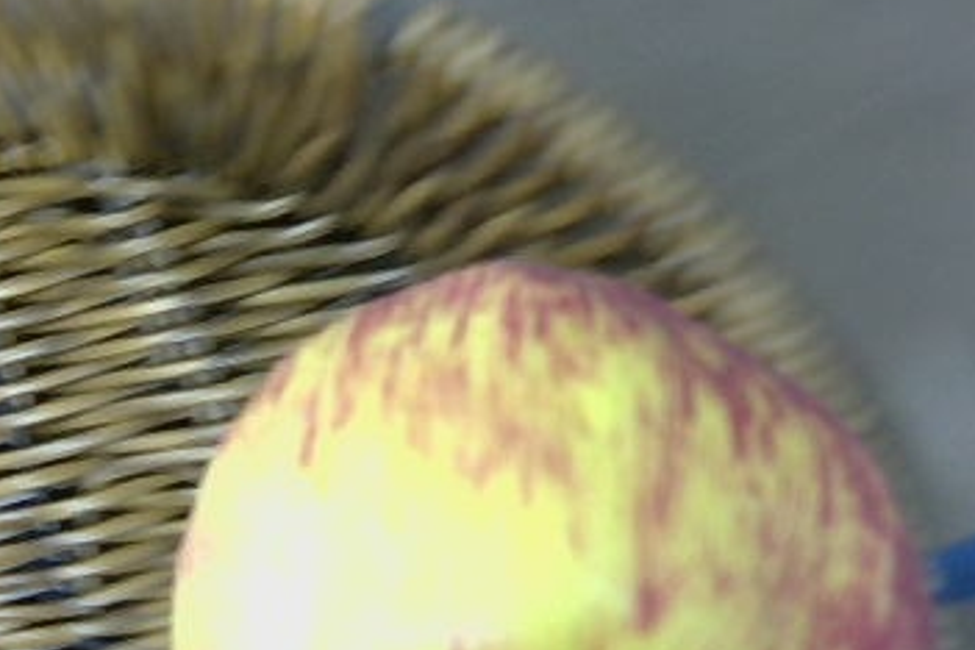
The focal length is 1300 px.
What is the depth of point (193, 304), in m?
0.202
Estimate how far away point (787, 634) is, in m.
0.103
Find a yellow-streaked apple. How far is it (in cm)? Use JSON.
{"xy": [554, 579], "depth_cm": 10.1}
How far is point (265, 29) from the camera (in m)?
0.176
